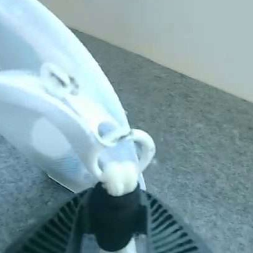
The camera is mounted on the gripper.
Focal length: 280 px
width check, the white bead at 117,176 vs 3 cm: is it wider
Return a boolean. false
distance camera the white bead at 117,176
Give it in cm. The white bead at 117,176 is at a depth of 11.1 cm.
